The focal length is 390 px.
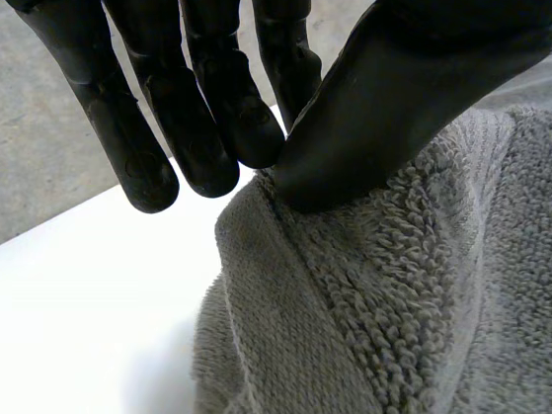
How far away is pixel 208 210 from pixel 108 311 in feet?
0.480

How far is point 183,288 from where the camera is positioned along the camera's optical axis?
11.58 inches

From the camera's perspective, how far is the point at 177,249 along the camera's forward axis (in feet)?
1.154

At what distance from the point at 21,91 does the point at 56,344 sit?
1.310ft

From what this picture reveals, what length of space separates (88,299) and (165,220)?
0.125 m

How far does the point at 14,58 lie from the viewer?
50.0 centimetres

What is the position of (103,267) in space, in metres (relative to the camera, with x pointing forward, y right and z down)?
(0.363, -0.164, 0.057)

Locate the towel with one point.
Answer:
(393, 320)

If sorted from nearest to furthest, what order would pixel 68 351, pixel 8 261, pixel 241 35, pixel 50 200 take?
pixel 68 351 < pixel 8 261 < pixel 50 200 < pixel 241 35

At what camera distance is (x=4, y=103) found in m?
0.503

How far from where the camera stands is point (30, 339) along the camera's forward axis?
11.29 inches

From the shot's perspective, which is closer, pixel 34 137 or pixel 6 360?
pixel 6 360

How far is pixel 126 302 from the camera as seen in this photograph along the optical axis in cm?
29.6

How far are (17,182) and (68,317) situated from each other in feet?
1.079

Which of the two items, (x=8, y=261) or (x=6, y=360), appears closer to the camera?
(x=6, y=360)

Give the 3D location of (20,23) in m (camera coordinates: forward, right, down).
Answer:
(0.495, -0.337, -0.242)

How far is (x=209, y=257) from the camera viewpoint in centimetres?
32.1

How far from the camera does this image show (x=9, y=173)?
1.713 ft
